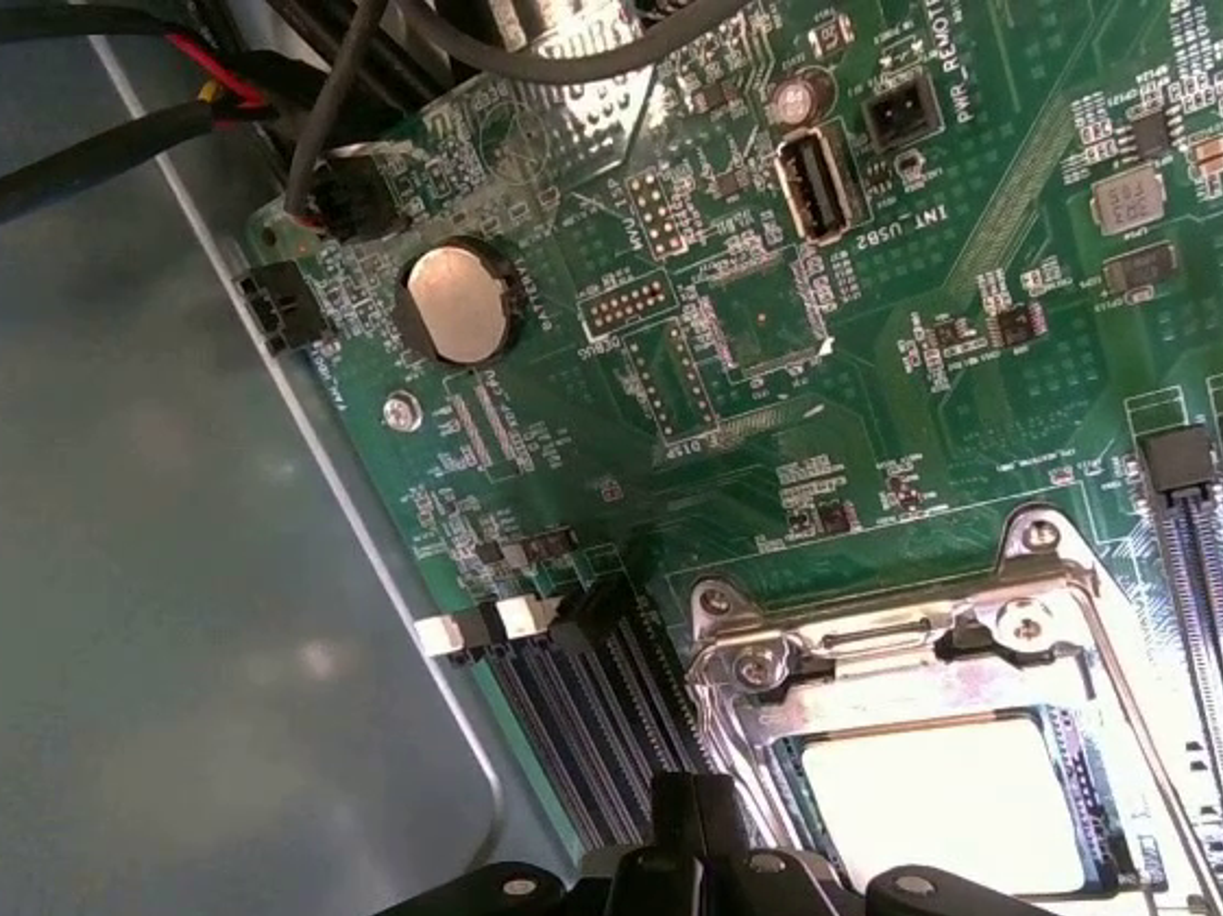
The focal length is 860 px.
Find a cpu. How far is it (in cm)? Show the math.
Position in the image: (958, 799)
Endpoints: (828, 833), (1065, 797)
Size in the image = √((1065 - 828)² + (833 - 797)²) = 240 px
Real size ≈ 4.3 cm
Distance = focal length × real size / size in the image = 860 × 4.3 / 240 = 15.4 cm
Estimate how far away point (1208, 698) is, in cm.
13.3
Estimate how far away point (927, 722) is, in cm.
14.8
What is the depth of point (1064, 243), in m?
0.116
